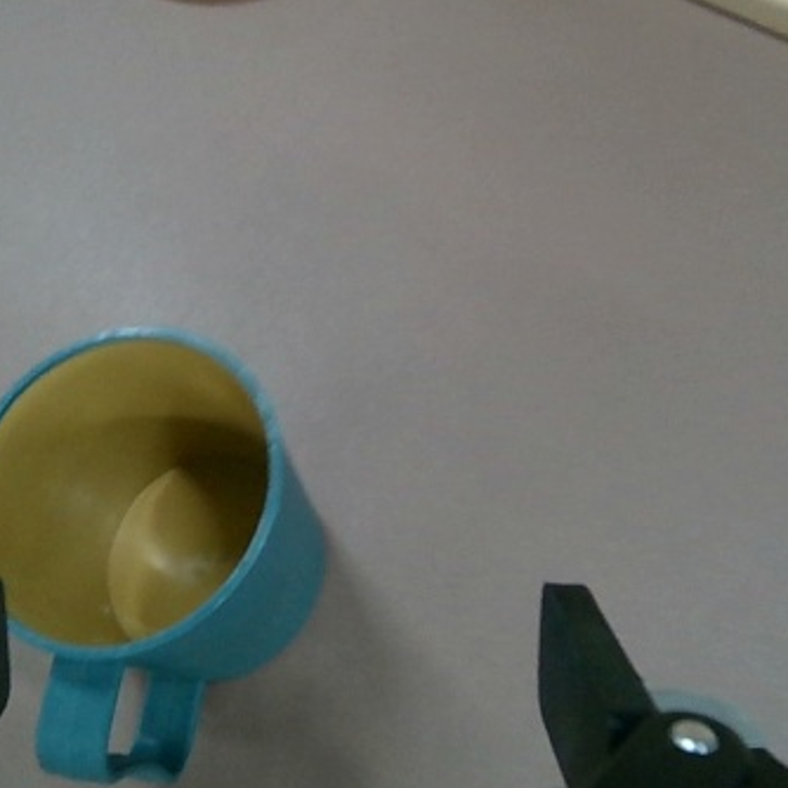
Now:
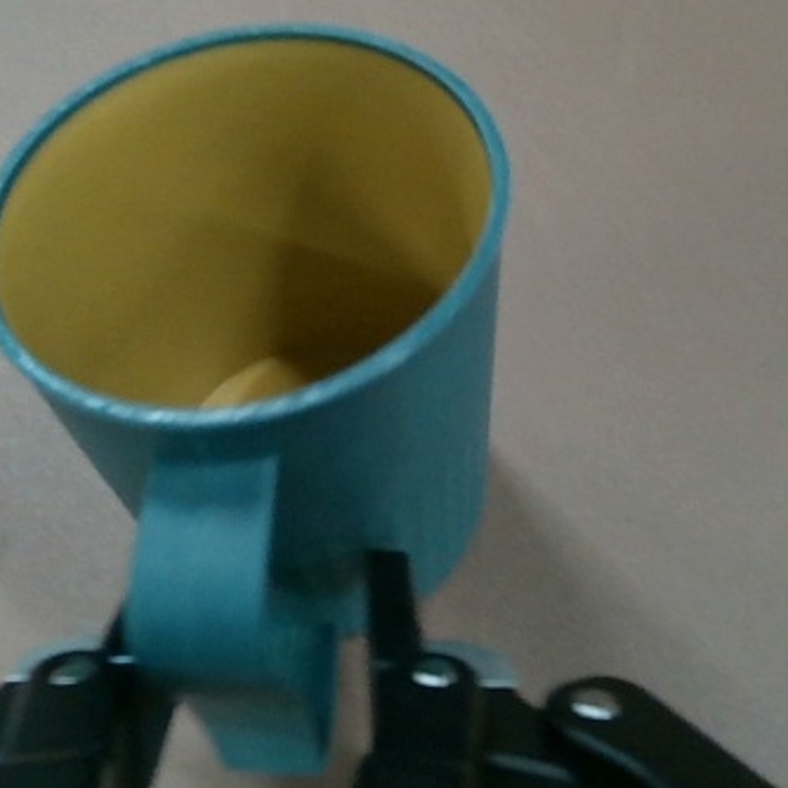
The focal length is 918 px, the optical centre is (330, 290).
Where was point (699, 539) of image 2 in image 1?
[470, 545]
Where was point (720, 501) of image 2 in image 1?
[486, 518]
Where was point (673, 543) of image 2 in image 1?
[453, 548]
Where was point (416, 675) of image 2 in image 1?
on the gripper
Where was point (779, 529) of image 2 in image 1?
[521, 537]
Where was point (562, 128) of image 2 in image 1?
[407, 210]
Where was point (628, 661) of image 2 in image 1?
[417, 628]
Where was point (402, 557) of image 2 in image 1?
on the gripper
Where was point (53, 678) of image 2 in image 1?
on the gripper
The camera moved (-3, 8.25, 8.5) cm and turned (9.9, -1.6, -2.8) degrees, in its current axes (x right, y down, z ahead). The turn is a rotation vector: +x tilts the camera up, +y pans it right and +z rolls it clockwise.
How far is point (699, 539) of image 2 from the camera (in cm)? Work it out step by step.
Same point in image 1: (470, 545)
Lens distortion: small
Without the rotation = (470, 545) rotated by (-9.9, 1.6, 2.8) degrees = (489, 736)
Shift in x = 489 - 699 = -210 px
Pixels from centre = 489 - 330 = 159 px
Depth = (focal length · move right - pixels from centre · move ahead) / shift = (918 · (-3) - 159 · 8.5) / (-210) = (-2754 - 1351.5) / (-210) = -4105.5 / (-210) = 19.6 cm
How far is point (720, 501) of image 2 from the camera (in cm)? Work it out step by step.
Same point in image 1: (486, 518)
Lens distortion: small
Without the rotation = (486, 518) rotated by (-9.9, 1.6, 2.8) degrees = (507, 706)
Shift in x = 507 - 720 = -213 px
Pixels from centre = 507 - 330 = 177 px
Depth = (focal length · move right - pixels from centre · move ahead) / shift = (918 · (-3) - 177 · 8.5) / (-213) = (-2754 - 1504.5) / (-213) = -4258.5 / (-213) = 20.0 cm
